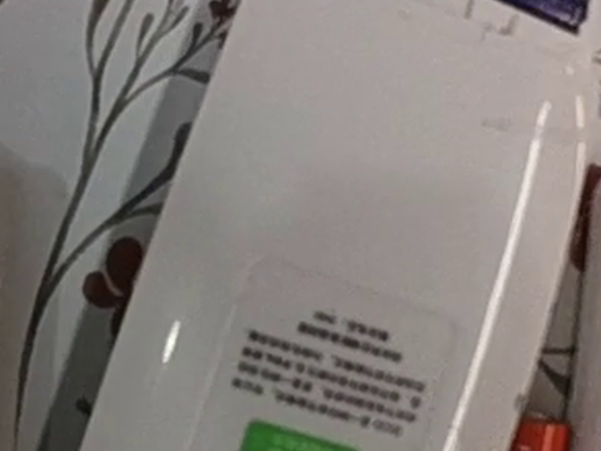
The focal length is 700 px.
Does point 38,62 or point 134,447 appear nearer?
point 134,447

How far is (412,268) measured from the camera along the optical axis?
0.292 feet

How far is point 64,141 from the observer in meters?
0.105

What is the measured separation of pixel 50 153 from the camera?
0.104m

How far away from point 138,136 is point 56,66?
0.060 feet

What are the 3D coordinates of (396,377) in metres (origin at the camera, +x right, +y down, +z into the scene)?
(0.012, 0.019, 0.087)

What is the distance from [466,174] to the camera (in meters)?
0.092

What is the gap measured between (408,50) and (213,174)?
0.104 ft

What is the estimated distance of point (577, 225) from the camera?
0.364 feet

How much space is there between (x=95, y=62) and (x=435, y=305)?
6.4 centimetres

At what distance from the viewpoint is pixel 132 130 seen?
106 millimetres

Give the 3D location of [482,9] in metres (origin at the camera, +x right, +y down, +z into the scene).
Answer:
(0.027, -0.031, 0.097)

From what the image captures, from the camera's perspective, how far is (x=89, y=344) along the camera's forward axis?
10.0 cm

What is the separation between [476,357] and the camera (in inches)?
3.48

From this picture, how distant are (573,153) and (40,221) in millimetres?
79

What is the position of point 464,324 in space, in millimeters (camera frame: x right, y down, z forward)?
(21, 13, 89)

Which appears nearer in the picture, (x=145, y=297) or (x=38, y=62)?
(x=145, y=297)

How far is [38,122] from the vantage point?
0.105 meters
